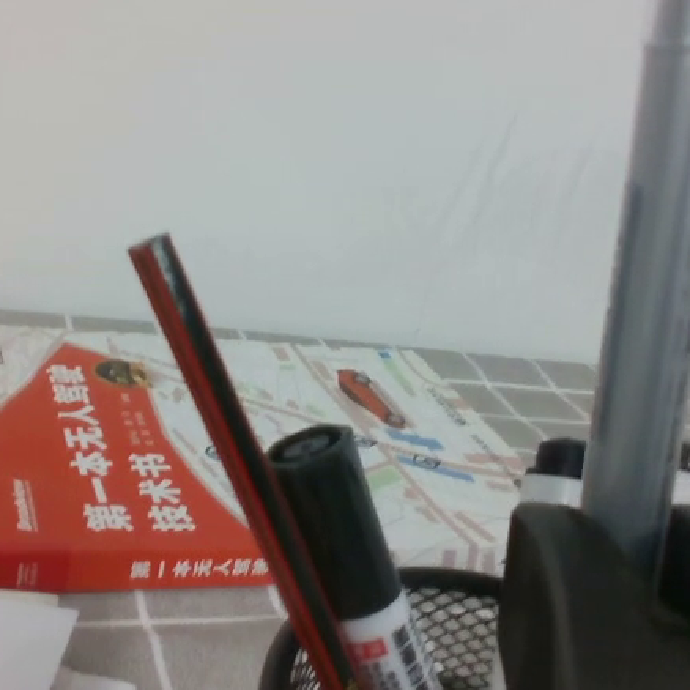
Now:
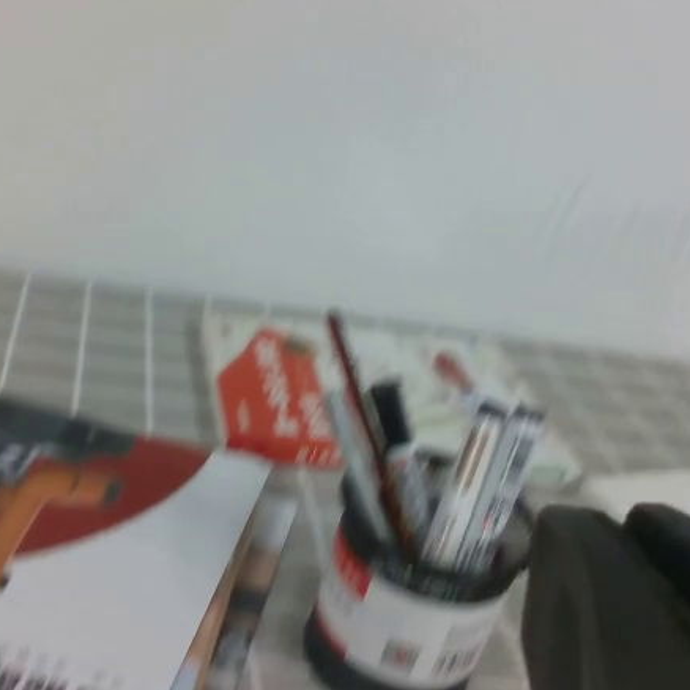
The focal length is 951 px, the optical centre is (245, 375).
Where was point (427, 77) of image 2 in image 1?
out of view
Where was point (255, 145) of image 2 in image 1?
[27, 45]
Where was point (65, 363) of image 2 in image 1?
out of view
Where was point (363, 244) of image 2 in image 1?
[211, 213]
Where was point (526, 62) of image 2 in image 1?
out of view
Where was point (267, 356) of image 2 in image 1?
[67, 392]
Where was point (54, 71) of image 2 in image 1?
out of view
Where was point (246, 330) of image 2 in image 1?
[32, 349]
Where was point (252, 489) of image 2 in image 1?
[39, 667]
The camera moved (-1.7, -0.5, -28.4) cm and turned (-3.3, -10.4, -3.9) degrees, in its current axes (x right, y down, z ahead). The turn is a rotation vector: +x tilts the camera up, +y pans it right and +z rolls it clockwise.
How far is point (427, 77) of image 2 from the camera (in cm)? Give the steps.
Same point in image 1: out of view, so can't triangulate
Depth by eye ≈ 69.9 cm
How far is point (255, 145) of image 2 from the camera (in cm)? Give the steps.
Same point in image 1: (27, 45)
Lens distortion: small
Without the rotation = (27, 45) rotated by (3.3, 10.4, 3.9) degrees = (225, -18)
Parallax in y = -18 - 145 = -163 px
Pixels from centre = -18 - 375 = -393 px
Depth = (focal length * move down - pixels from centre * move ahead) / parallax = (951 * (-0.5) - (-393) * (-28.4)) / (-163) = (-475.5 - 11161.2) / (-163) = -11636.7 / (-163) = 71.4 cm
